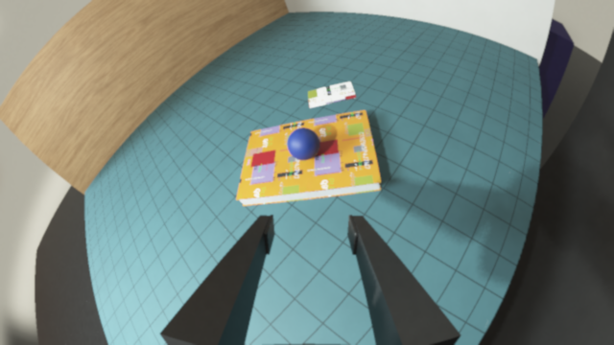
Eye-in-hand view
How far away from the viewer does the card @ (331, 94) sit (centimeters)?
Roughly 40.5 centimeters.

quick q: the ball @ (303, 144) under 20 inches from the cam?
Yep.

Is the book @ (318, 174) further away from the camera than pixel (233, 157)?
Nope.

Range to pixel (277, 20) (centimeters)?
The depth is 80.3 centimeters.

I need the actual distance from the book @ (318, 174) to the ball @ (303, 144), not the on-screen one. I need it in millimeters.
About 44 millimeters, straight-line.

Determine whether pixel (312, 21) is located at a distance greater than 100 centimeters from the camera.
Nope.

